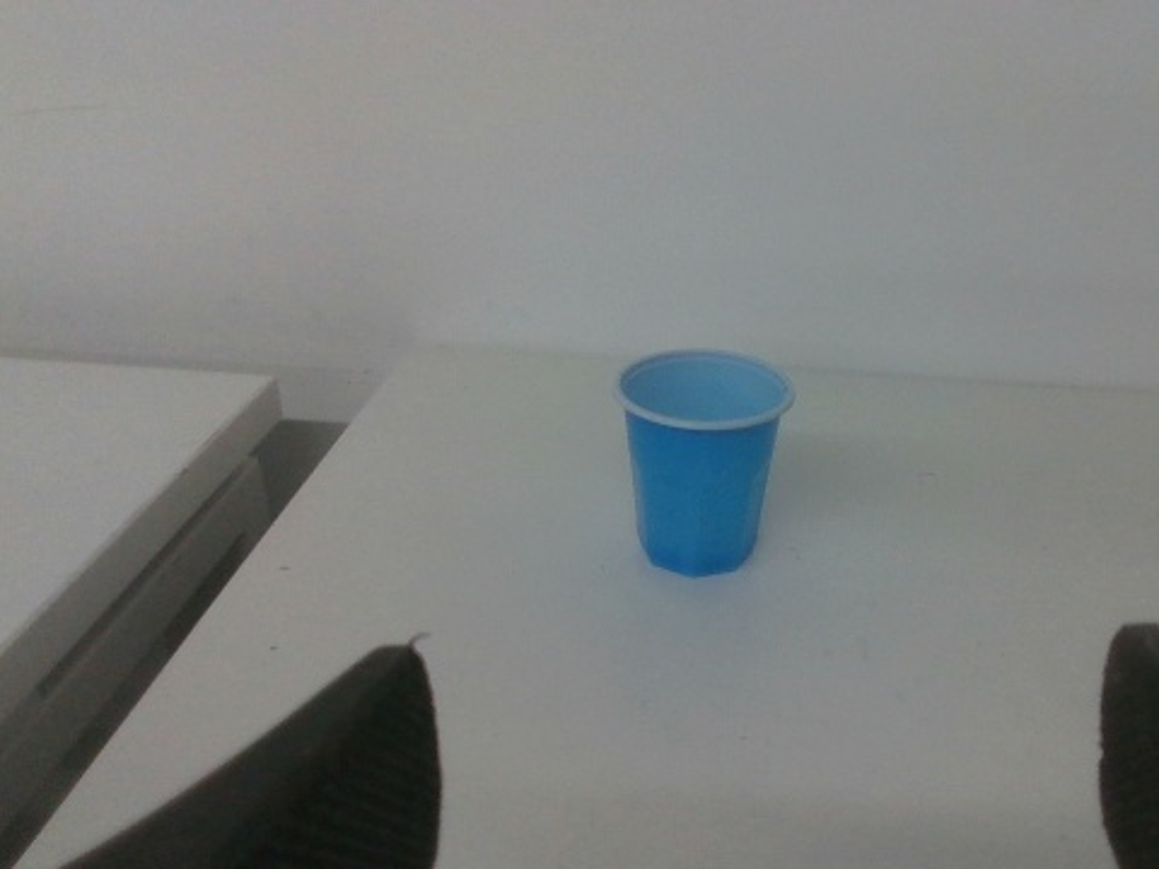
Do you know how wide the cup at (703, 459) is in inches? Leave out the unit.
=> 2.2
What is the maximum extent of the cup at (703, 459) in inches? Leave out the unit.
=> 3.7
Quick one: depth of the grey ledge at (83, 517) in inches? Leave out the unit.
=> 18.7
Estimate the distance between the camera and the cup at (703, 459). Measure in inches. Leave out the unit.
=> 16.6
